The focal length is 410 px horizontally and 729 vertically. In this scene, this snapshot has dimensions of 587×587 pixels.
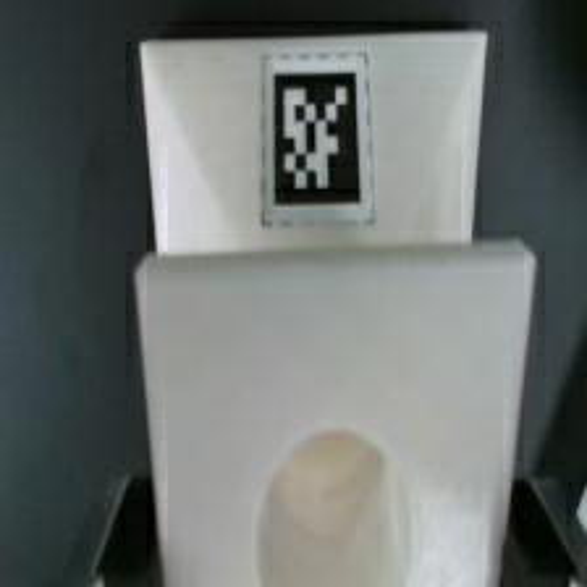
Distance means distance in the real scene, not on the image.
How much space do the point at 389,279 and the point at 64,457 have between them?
122 mm

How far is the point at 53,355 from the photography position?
0.426ft

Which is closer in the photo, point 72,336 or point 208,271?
point 208,271

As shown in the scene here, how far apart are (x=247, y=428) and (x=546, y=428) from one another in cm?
11.9

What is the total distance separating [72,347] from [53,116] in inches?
1.56

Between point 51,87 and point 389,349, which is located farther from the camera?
point 51,87

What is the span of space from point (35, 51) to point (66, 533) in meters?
0.089

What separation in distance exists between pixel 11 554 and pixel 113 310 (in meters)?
0.067

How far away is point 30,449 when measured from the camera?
136 mm

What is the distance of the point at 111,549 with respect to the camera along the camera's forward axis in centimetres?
7.2

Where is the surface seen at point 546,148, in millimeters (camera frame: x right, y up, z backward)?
(73, 23, -121)

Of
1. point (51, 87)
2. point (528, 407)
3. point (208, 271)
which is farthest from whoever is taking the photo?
point (528, 407)

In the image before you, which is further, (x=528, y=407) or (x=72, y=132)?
(x=528, y=407)

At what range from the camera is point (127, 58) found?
0.114m

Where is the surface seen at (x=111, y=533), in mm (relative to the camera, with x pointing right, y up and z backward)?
(-33, -24, -73)

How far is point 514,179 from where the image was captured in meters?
0.123

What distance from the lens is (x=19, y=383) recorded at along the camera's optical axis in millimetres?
131

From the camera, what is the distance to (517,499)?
3.18 inches

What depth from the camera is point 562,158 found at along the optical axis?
12.2cm

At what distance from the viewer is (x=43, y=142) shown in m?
0.117

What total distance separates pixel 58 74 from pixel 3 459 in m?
0.076

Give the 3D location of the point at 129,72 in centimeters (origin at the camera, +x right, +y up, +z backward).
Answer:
(-4.6, 3.4, -11.4)

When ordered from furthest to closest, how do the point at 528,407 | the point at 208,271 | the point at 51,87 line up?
the point at 528,407, the point at 51,87, the point at 208,271
